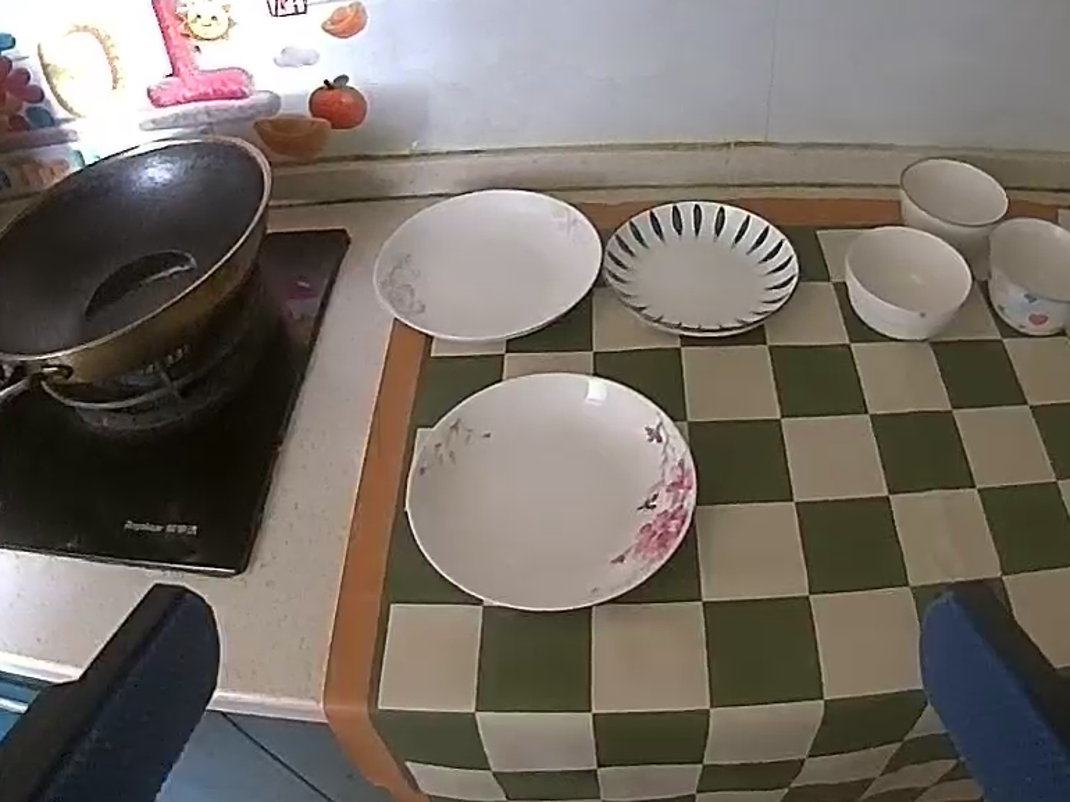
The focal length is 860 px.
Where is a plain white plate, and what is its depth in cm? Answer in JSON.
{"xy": [489, 266], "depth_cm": 81.0}
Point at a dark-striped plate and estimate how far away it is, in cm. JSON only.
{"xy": [705, 266], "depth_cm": 79.2}
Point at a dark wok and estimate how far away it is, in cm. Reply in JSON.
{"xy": [116, 266], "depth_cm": 74.3}
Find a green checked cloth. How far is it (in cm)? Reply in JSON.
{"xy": [981, 483], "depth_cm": 60.2}
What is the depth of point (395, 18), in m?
0.762
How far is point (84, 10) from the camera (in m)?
0.735
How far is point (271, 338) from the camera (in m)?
0.754
